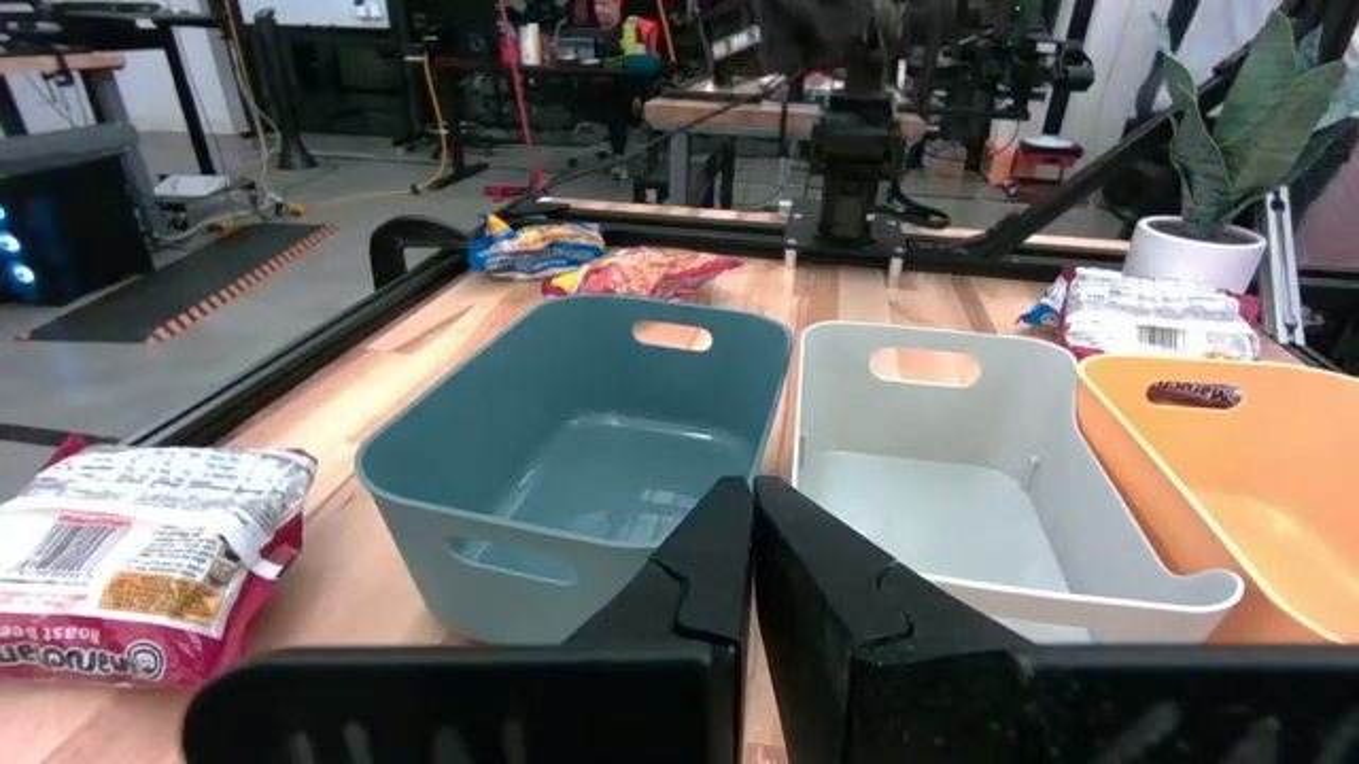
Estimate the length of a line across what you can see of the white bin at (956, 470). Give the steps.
Physical span ≈ 21.9 cm
Edges: (803, 336), (1223, 616)
Span in the image = √((1223 - 803)² + (616 - 336)²) = 505 px
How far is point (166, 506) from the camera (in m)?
0.28
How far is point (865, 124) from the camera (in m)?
0.64
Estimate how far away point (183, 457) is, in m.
0.30
